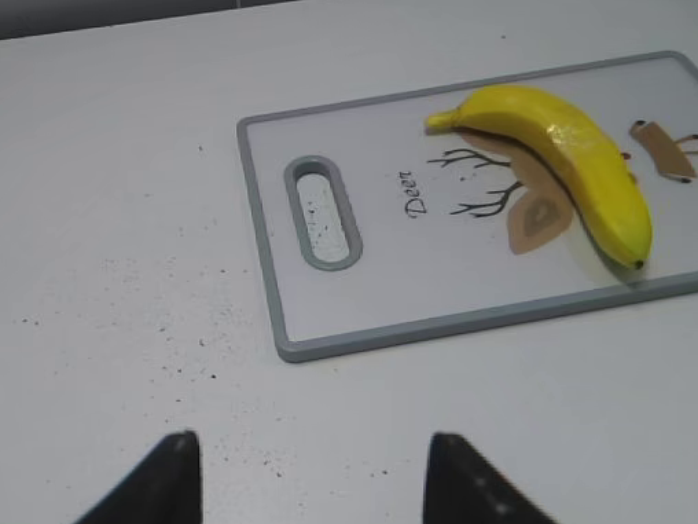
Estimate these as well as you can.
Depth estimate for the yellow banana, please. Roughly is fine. approx. 43 centimetres
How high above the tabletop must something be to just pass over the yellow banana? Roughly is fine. approx. 4 centimetres
